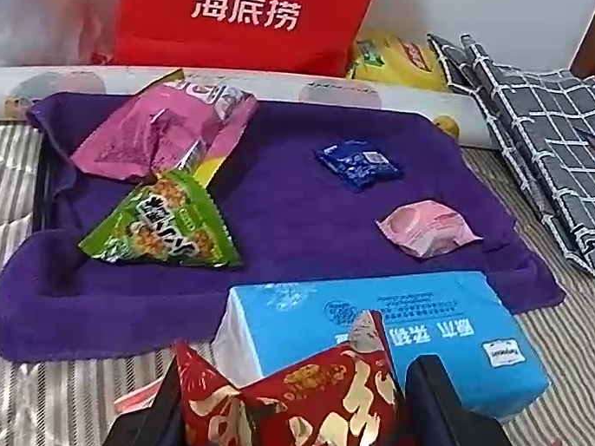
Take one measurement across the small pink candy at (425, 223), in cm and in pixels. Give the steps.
Actual size ~ 4.2 cm
Opposite edges: (418, 202), (437, 254)
Apparent size = sqrt((437 - 418)**2 + (254 - 202)**2) = 55 px
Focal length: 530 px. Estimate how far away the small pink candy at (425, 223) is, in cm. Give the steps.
Distance = focal length * actual size / apparent size = 530 * 4.2 / 55 = 40.5 cm
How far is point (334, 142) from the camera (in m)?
0.460
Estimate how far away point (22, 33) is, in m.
0.366
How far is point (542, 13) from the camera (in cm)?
67.7
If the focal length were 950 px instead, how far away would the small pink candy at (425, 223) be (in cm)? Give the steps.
Distance = focal length * actual size / apparent size = 950 * 4.2 / 55 = 72.5 cm
